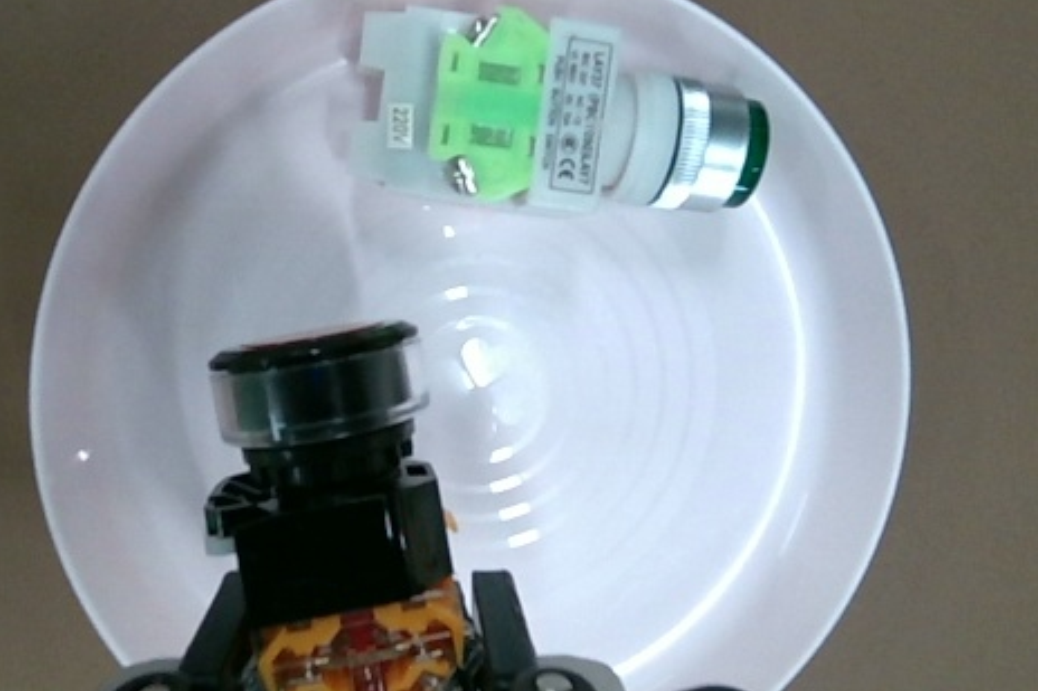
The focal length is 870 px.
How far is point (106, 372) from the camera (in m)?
0.181
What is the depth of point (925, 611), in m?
0.214
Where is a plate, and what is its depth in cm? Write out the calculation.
Pixel: (661, 430)
Edge pixels: (48, 281), (906, 361)
Span in pixels = √((906 - 48)² + (361 - 281)²) = 862 px
Physical span ≈ 18.1 cm
Distance = focal length · physical span / span in pixels = 870 · 18.1 / 862 = 18.3 cm
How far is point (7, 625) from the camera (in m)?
0.190
